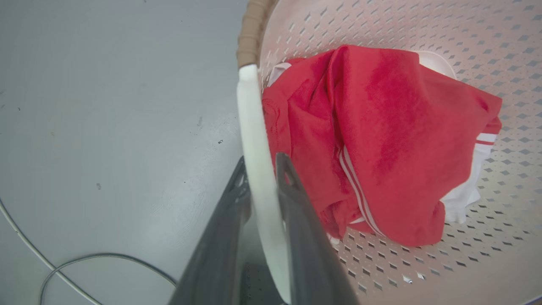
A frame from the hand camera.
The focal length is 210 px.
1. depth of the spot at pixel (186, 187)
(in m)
0.401
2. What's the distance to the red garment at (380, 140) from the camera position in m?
0.204
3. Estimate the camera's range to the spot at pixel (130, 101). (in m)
0.403
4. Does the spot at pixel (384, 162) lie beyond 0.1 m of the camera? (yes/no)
Yes
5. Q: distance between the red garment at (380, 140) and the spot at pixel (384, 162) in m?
0.022
